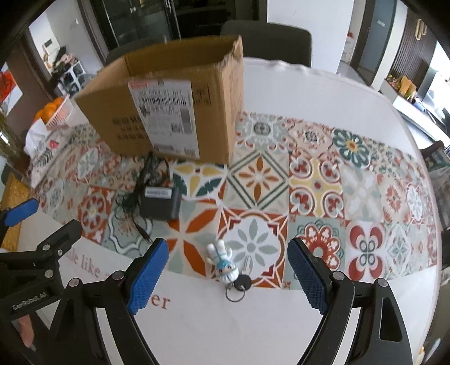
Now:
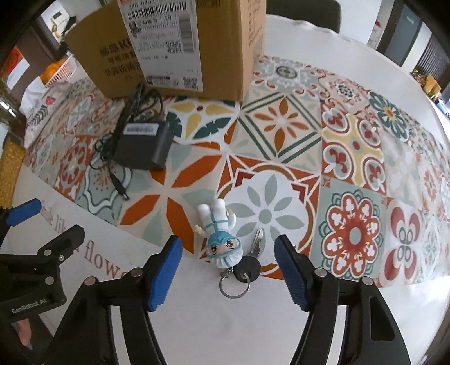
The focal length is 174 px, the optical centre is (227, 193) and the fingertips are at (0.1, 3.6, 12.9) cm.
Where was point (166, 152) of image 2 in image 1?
[178, 208]
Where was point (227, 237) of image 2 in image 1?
[227, 263]
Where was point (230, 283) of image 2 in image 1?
[232, 293]
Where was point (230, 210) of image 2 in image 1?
[227, 246]
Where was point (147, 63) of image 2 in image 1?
[154, 136]
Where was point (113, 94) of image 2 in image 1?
[121, 152]
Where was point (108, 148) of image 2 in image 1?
[130, 204]
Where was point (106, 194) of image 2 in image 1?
[132, 239]
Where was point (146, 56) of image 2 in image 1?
[154, 131]
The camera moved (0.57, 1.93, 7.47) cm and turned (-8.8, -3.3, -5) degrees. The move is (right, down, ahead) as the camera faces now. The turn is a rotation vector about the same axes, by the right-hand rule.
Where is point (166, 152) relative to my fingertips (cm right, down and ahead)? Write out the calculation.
Same point in image 1: (178, 208)
Lens distortion: too large to triangulate
Estimated depth ≈ 15.2 cm
Right of the camera ≈ -5.7 cm
Down from the camera ≈ -3.9 cm
Offset = (right, down, depth) - fingertips = (-5.7, -3.9, 15.2) - (0.1, 3.6, 12.9) = (-5.8, -7.5, 2.3) cm
Would the fingertips close on that exact spot? no
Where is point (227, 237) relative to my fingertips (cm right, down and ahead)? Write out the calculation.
Same point in image 1: (227, 263)
Lens distortion: small
Corrected for the turn = (227, 263) rotated by (8.8, 3.3, 5) degrees = (232, 234)
Parallax in x = 232 - 227 = 5 px, too small to triangulate
Estimated depth ≈ 11.5 cm
Right of the camera = (x - centre x) · depth / focal length = (227 - 227) · 11.5 / 174 = 0.0 cm
Down from the camera = (y - centre y) · depth / focal length = (237 - 193) · 11.5 / 174 = 2.9 cm
Offset = (right, down, depth) - fingertips = (0.0, 2.9, 11.5) - (0.1, 3.6, 12.9) = (-0.1, -0.7, -1.4) cm
Would the fingertips close on that exact spot? maybe
